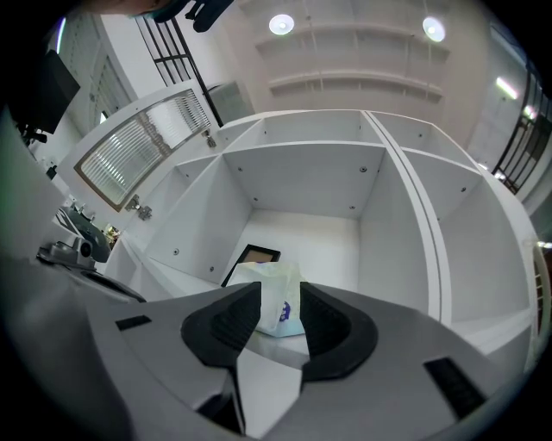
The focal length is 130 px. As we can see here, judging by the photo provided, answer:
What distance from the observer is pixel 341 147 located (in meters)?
0.223

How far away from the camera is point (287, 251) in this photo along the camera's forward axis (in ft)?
1.240

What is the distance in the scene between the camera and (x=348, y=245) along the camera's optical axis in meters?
0.341

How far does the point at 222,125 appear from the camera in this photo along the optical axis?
2.205m

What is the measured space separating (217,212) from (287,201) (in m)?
0.214

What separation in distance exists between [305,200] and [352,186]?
0.139 metres

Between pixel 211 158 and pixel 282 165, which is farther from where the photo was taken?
pixel 211 158

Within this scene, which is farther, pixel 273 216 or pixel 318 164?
pixel 273 216

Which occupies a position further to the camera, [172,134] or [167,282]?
[172,134]

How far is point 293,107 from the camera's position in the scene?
2837 mm

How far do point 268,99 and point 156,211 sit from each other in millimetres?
4002

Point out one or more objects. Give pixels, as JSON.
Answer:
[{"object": "pack", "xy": [278, 280]}]

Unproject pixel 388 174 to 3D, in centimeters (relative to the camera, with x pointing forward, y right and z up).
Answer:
(18.2, 19.6, 7.9)

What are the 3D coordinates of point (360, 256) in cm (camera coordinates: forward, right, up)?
(31.0, 22.3, -10.1)

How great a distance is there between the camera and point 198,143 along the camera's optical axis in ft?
1.640

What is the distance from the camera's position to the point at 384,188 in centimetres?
20.2

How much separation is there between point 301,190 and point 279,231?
15.1 cm

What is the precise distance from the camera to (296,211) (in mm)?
441
